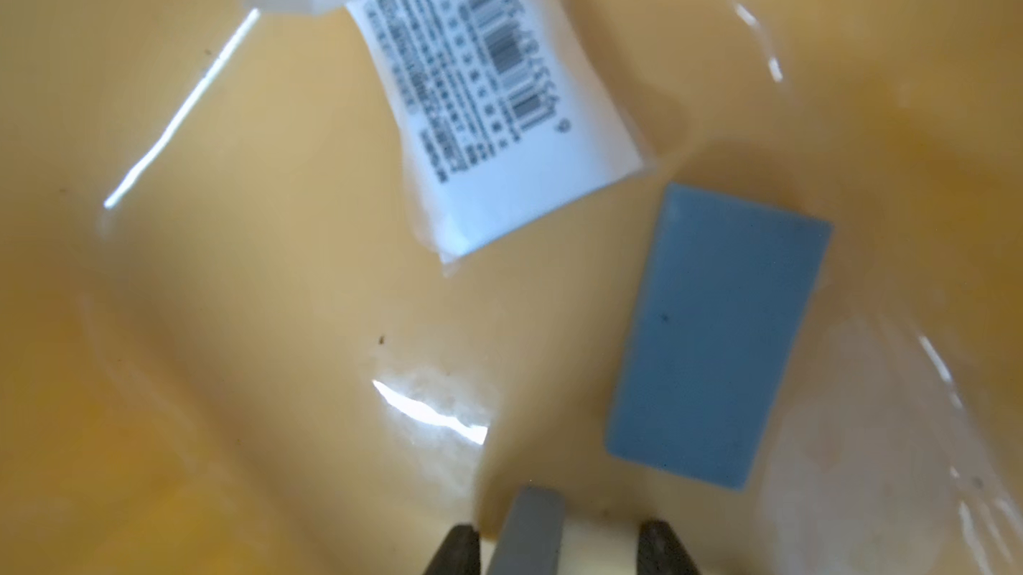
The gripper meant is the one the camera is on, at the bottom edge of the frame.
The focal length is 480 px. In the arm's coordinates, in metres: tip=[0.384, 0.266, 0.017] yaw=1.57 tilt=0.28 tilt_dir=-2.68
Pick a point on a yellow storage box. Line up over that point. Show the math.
Yellow storage box: at (77, 375)
Where the gripper would land: (548, 556)
Gap right in the image ~ -0.093 m
Gap up in the image ~ 0.032 m
Image right, in the arm's axes = (cos(yaw), sin(yaw)) = (cos(1.57), sin(1.57)) = (0.001, 1.000)
Image up, in the arm's axes = (-sin(yaw), cos(yaw)) = (-1.000, 0.001)
Move = gap right * image right + gap up * image up = -0.093 * (0.001, 1.000) + 0.032 * (-1.000, 0.001) = (-0.032, -0.093) m
New position = tip + move = (0.384, 0.266) + (-0.032, -0.093) = (0.352, 0.173) m
Distance to move = sqrt((-0.032)**2 + (-0.093)**2) = 0.098 m
Lined up already (within 0.02 m)? 0.098 >= 0.02, so no
